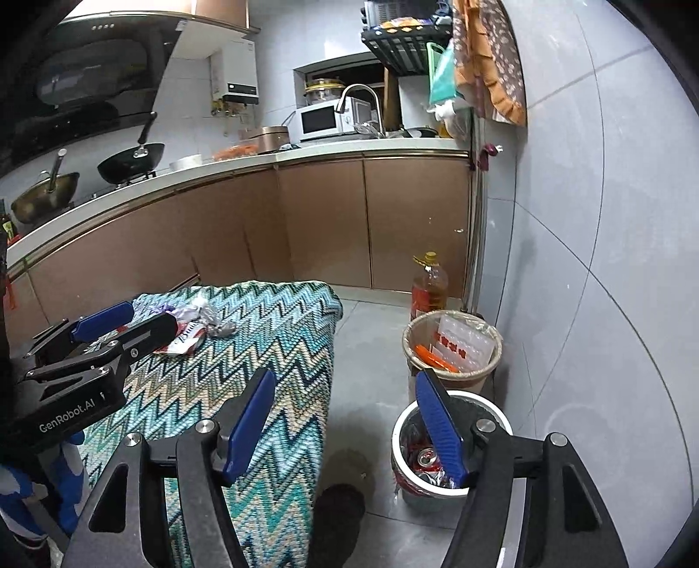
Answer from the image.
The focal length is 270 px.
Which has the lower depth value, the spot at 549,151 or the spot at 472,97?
It's the spot at 549,151.
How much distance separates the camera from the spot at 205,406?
The camera is 12.2 in from the spot at 205,406.
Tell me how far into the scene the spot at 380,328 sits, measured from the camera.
Maybe 47.3 in.
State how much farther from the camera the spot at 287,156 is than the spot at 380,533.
It's 25.8 in farther away.
